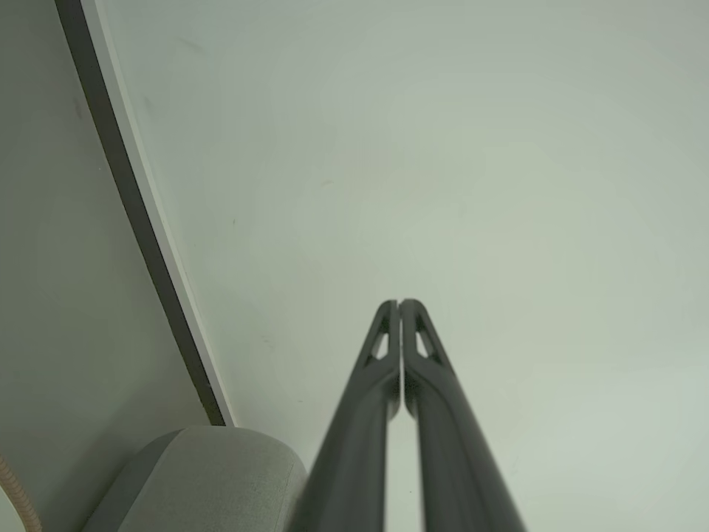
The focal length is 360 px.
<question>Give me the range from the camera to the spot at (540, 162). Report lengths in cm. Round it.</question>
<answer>57</answer>
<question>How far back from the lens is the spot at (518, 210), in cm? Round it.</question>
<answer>61</answer>
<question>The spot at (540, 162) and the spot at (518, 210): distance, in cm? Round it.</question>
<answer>9</answer>
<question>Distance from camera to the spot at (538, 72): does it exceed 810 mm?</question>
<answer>Nope</answer>
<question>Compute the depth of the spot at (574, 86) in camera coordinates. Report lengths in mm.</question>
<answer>511</answer>
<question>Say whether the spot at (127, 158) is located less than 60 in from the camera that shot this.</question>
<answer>Yep</answer>
